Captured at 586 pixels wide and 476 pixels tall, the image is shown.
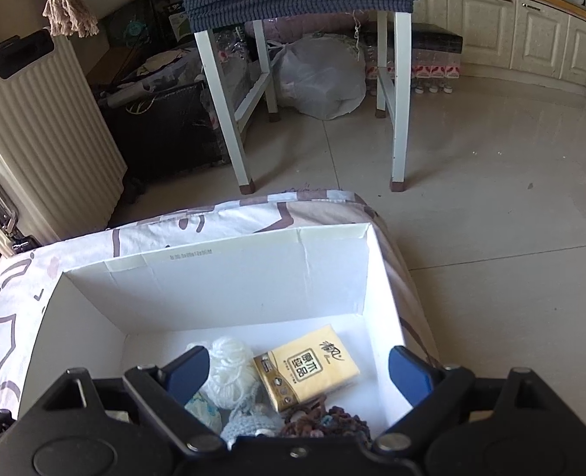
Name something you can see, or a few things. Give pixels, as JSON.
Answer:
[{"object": "ribbed suitcase", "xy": [26, 143]}]

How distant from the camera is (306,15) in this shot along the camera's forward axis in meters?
0.835

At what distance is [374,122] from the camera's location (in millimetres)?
866

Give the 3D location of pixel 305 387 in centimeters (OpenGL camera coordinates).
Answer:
(0.9, -11.1, -22.2)

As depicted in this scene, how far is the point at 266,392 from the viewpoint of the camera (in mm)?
230

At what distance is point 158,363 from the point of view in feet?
0.906

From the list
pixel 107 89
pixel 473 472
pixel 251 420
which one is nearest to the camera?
pixel 473 472

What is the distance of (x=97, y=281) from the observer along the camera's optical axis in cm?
23.6

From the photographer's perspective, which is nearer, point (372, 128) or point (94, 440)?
point (94, 440)

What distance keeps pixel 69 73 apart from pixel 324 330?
70.6 centimetres

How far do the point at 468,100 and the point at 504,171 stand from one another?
436 mm

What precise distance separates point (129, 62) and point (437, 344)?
1.159m

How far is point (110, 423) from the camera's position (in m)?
0.052

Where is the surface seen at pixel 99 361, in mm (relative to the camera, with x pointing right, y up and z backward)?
(-184, -111, -247)

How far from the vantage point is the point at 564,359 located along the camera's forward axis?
1.130 ft

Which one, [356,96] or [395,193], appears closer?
[395,193]

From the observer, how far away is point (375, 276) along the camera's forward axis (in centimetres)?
20.9

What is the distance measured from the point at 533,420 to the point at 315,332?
0.215 m
